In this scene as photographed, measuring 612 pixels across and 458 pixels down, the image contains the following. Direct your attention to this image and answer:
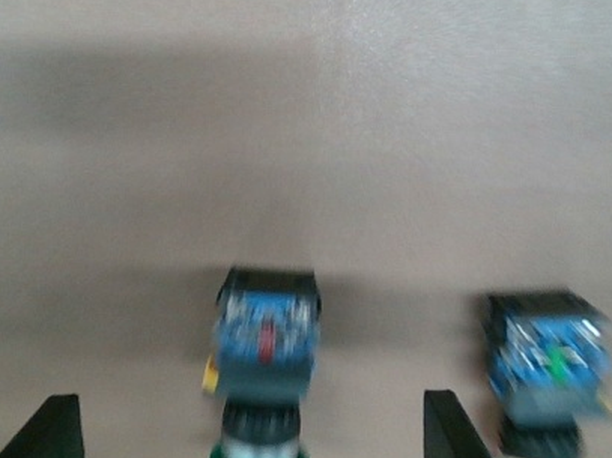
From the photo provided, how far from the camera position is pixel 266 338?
194 mm

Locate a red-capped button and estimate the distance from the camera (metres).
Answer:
(543,376), 0.198 metres

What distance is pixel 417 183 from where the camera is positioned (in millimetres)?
206

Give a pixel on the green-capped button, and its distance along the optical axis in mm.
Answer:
(268,331), 194 mm

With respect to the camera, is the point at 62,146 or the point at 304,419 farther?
the point at 304,419

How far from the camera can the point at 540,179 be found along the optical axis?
20.6cm

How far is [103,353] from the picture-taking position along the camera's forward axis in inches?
8.89

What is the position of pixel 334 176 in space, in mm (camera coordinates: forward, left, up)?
(205, -10, 19)

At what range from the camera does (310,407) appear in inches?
9.21

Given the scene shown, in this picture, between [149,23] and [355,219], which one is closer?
[149,23]

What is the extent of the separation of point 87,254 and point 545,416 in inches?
6.72

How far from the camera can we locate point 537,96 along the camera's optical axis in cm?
19.8

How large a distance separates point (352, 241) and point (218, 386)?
6.9 cm

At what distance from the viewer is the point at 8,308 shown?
0.220 meters

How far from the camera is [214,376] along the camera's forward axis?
0.666ft

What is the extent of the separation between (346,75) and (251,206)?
0.057 meters

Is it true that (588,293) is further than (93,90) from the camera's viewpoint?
Yes

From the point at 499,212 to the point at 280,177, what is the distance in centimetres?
7.9

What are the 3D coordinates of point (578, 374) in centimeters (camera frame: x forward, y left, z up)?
(19.8, -9.0, -4.8)
